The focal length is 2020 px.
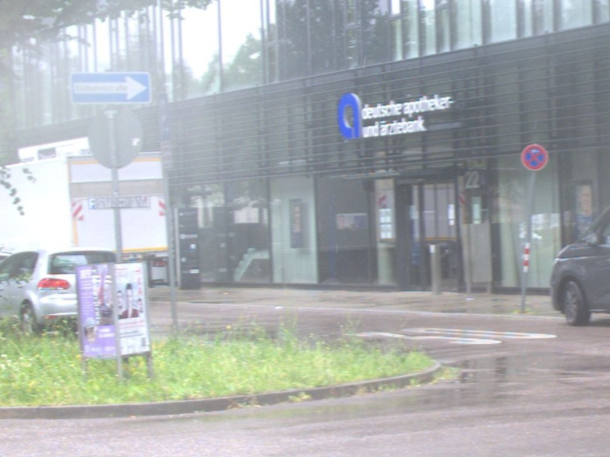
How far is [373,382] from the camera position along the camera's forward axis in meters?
19.8

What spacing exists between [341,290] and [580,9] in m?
10.8

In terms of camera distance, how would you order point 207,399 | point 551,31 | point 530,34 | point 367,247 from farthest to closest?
point 367,247 > point 530,34 > point 551,31 > point 207,399

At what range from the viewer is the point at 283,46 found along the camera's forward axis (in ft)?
63.0

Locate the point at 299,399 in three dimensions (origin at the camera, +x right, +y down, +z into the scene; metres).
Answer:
(-0.05, 1.56, 18.46)

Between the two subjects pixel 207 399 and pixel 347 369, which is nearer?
pixel 207 399

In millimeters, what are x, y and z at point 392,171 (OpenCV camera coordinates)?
(2237, -1456, 51328)

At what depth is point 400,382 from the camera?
19.9m

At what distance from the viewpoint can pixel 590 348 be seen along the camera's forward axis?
83.4 feet

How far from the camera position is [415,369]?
822 inches

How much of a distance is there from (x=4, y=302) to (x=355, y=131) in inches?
1013

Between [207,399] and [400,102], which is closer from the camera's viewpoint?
[207,399]

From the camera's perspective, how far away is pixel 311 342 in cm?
2141

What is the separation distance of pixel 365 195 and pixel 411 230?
153 inches

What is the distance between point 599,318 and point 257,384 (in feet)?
38.0

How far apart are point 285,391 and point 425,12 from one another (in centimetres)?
2649

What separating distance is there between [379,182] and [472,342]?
67.1ft

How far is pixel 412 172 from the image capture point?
144ft

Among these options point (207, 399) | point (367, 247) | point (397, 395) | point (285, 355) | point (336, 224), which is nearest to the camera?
point (207, 399)

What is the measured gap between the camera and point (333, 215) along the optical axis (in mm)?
54647

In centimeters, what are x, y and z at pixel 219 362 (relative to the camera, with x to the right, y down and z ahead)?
(-88, 137, 2073)

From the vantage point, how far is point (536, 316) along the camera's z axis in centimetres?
3261

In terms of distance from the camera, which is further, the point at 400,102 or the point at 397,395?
the point at 400,102
